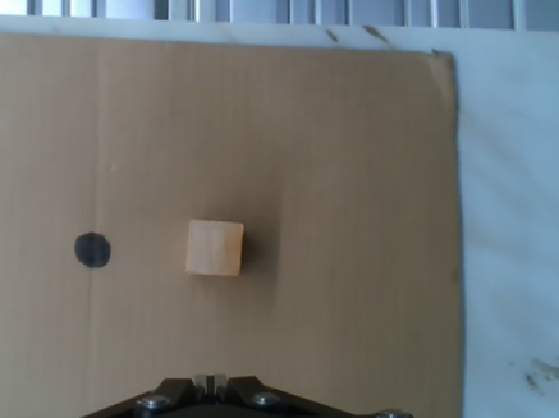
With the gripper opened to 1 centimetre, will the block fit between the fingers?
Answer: no
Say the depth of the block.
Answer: around 32.0 centimetres
